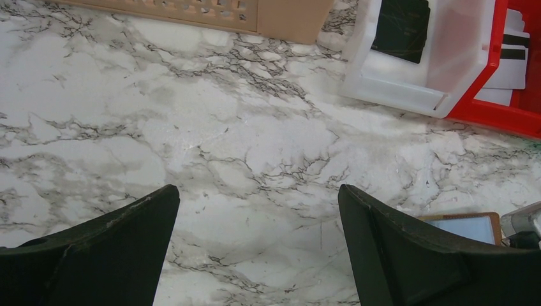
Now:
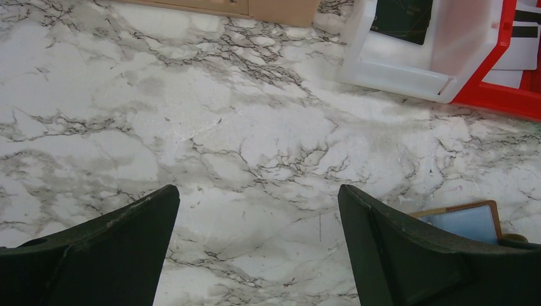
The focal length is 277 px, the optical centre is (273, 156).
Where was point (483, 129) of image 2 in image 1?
[476, 143]
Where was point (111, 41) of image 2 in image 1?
[126, 52]
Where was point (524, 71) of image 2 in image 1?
[514, 90]
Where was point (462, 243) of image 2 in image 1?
on the gripper
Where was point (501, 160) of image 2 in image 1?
[494, 173]
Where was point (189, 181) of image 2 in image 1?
[195, 187]
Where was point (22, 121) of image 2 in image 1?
[36, 125]
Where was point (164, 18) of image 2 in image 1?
[177, 32]
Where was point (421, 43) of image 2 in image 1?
[417, 62]
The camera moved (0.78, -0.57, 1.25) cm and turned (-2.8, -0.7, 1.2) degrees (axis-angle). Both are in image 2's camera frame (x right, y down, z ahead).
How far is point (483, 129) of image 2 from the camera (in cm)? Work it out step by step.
In image 1: (476, 143)
Lens distortion: small
Corrected for the turn = (476, 143) rotated by (2.8, 0.7, -1.2) degrees = (482, 125)
Disparity in y = 125 − 129 = -4 px, too small to triangulate
Depth ≈ 31.5 cm
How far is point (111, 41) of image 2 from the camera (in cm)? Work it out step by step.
In image 1: (126, 52)
Lens distortion: small
Corrected for the turn = (126, 52) rotated by (2.8, 0.7, -1.2) degrees = (125, 40)
Disparity in x = 125 − 111 = 14 px
Pixels from centre = 125 − 273 = -148 px
Depth = (focal length × move right − pixels from centre × move ahead) / disparity = (277 × 0.78 − (-148) × 1.25) / 14 = (216.06 − (-185)) / 14 = 401.06 / 14 = 28.6 cm
